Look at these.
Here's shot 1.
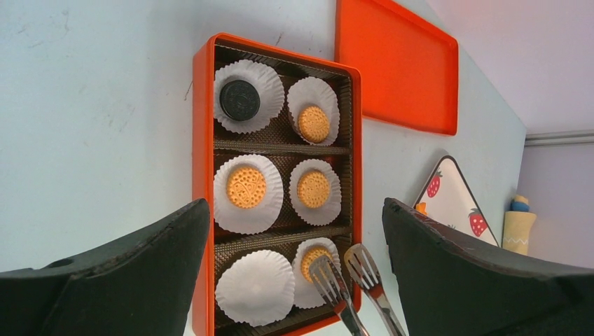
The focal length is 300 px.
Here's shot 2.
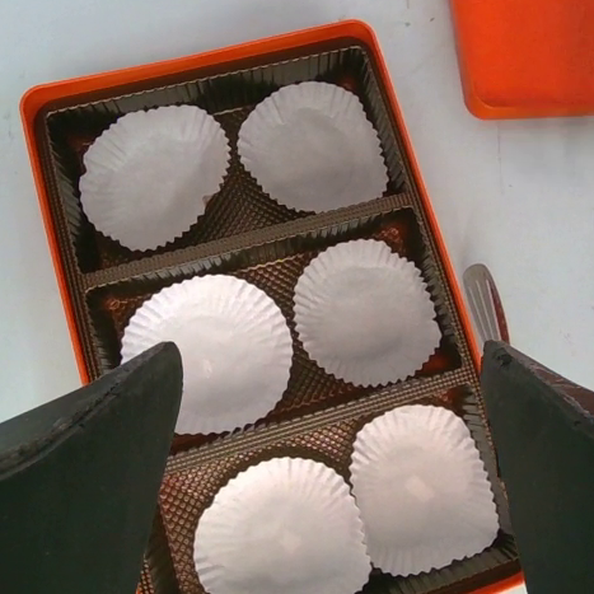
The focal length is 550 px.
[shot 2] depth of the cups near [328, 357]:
31.6 centimeters
